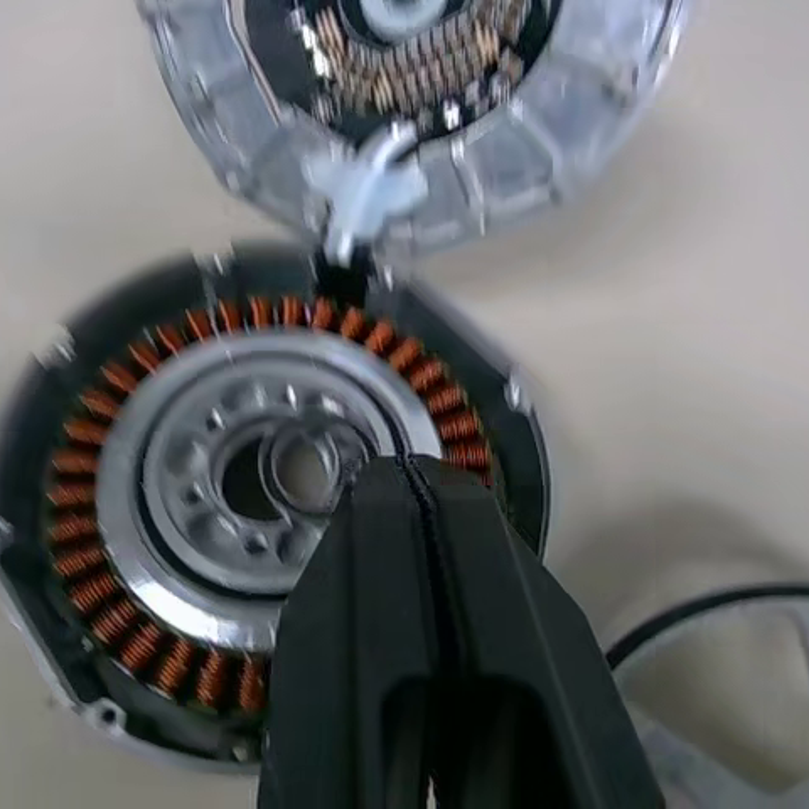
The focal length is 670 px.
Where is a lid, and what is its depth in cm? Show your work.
Pixel: (408, 127)
Opposite edges: (189, 128), (629, 128)
Span in the image = 629 − 189 = 440 px
Physical span ≈ 7.8 cm
Distance from the camera = focal length × physical span / span in the image = 670 × 7.8 / 440 = 11.9 cm
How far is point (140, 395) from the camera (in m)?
0.118
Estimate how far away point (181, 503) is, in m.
0.108
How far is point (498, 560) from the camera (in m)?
0.067
